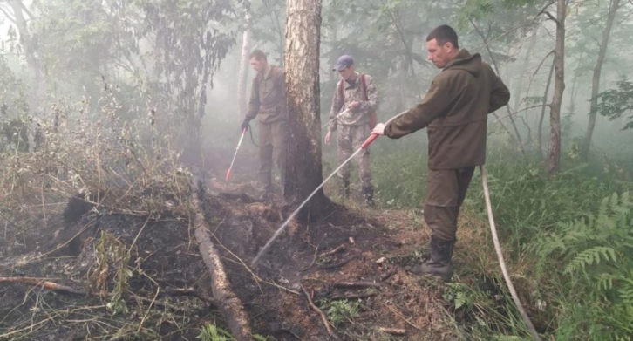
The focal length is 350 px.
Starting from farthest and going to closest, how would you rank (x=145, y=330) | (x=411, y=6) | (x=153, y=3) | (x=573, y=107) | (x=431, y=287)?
(x=573, y=107) > (x=411, y=6) > (x=153, y=3) > (x=431, y=287) > (x=145, y=330)

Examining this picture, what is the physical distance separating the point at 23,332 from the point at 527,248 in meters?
4.22

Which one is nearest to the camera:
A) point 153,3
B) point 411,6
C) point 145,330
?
point 145,330

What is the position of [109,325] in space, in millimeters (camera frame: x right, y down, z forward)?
(-1546, 1159, 2590)

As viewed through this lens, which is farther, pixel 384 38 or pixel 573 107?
pixel 573 107

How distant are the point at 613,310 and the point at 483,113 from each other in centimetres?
173

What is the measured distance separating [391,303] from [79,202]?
3.71 metres

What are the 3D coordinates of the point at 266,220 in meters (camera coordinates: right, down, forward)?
(-0.68, 0.67, 4.68)

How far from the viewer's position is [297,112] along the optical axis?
177 inches

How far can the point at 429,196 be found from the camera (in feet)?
11.0

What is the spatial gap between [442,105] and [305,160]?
202cm

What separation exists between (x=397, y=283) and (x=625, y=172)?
670 centimetres

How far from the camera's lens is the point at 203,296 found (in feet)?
9.65

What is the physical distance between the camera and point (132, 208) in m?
4.05

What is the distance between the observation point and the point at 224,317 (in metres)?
2.75

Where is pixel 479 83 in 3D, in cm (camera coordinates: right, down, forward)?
(146, -78, 310)

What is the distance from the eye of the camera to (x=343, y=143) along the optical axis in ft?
20.4

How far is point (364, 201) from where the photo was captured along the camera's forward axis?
5969 millimetres

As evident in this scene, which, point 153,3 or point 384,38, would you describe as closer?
point 153,3

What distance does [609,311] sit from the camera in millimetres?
2438

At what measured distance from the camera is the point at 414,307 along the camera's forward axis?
9.80ft

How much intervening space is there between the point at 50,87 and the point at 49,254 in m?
8.72

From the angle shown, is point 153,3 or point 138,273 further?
point 153,3
